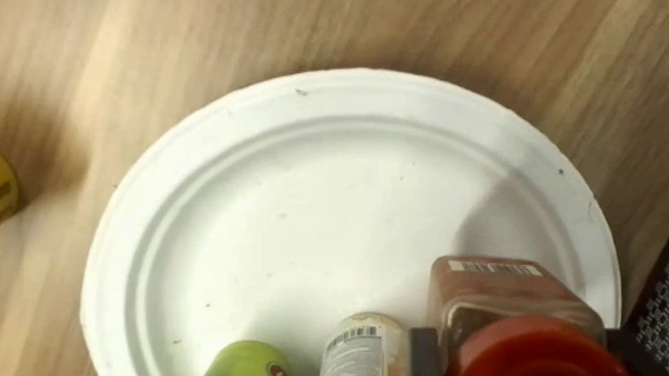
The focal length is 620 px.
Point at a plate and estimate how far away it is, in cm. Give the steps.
Location: (342, 174)
Edges: (80, 303), (573, 166)
Size in the image = sqrt((573 - 80)^2 + (303 - 166)^2) = 512 px
Physical size: about 19.7 cm
Depth = focal length * physical size / size in the image = 620 * 19.7 / 512 = 23.9 cm
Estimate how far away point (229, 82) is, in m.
0.23
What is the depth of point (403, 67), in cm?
23.2
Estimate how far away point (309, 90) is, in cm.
21.4
